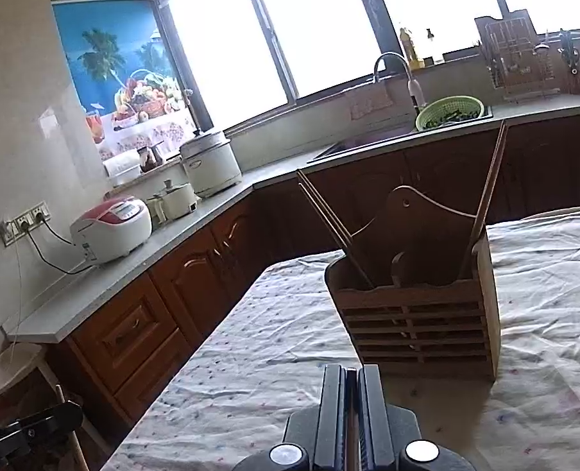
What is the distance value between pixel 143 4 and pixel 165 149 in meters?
1.090

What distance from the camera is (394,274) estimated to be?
1.086ft

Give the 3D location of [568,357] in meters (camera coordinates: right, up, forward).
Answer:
(0.265, -0.113, 0.297)

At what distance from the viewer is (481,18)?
1474 mm

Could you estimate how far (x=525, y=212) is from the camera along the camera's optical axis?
1310 mm

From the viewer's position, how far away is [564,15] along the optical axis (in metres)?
1.446

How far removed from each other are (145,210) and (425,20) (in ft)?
5.533

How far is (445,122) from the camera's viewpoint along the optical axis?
155.0cm

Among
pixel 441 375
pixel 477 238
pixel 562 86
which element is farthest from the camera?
pixel 562 86

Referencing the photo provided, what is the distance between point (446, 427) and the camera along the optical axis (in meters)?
0.299

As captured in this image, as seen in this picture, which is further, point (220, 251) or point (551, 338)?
point (220, 251)

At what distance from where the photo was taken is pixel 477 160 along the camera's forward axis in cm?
132.9

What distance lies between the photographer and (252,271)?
172.6cm

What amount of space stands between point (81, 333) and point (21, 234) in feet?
2.258

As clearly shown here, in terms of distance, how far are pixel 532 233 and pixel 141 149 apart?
196.1 centimetres

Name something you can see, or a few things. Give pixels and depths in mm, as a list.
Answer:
- slatted wooden utensil holder (417, 310): 336 mm

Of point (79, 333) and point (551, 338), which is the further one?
point (79, 333)

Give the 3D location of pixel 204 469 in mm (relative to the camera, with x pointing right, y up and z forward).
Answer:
(-100, -246, 365)
